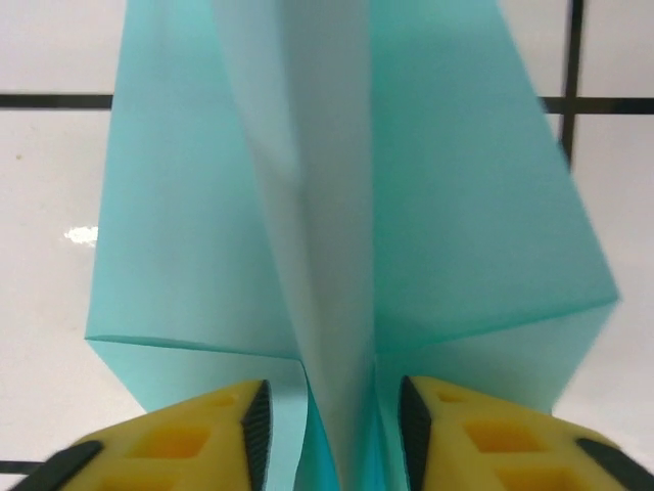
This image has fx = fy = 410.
From the tips of the fingers, how far forward along the approach axis is the turquoise paper at (496,294), in millimeters? No need to be exact. -> 18 millimetres
Horizontal and vertical move so the jaws point at the turquoise paper at (496,294), in millimeters? No need to be exact. -> Right by 41 millimetres and up by 17 millimetres
